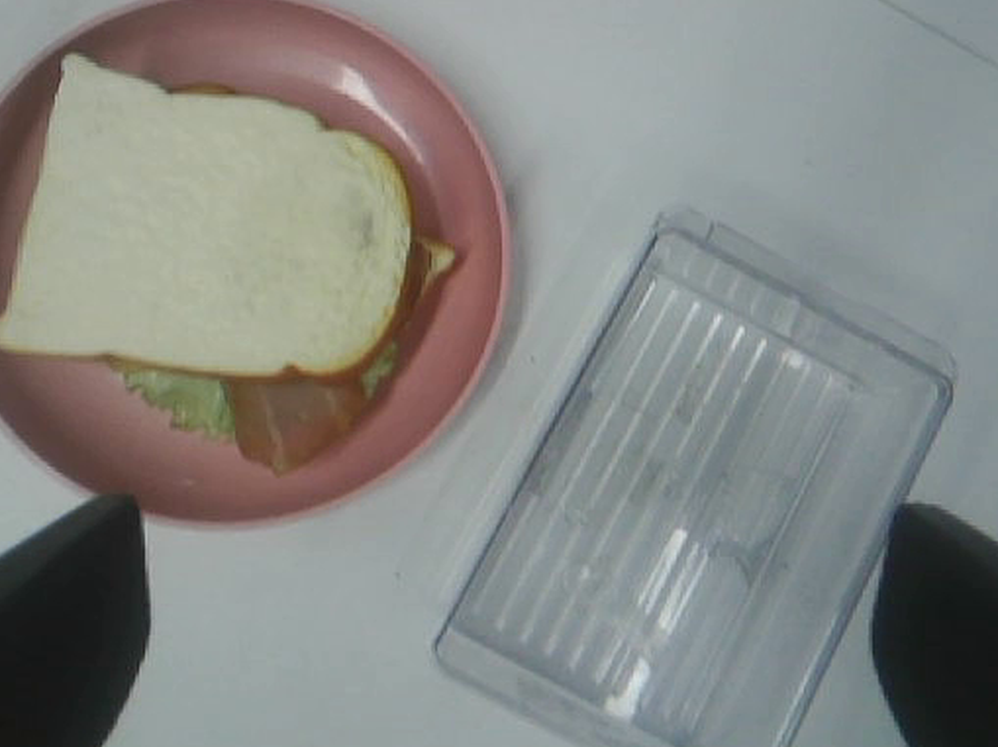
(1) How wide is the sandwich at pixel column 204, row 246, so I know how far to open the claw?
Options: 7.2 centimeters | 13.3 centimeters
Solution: 13.3 centimeters
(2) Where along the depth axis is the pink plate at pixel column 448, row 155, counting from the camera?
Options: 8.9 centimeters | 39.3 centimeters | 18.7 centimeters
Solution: 39.3 centimeters
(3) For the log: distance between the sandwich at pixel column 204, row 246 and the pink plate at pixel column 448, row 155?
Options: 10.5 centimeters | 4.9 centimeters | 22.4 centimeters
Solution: 10.5 centimeters
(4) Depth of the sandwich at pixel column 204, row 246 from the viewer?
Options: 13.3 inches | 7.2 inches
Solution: 13.3 inches
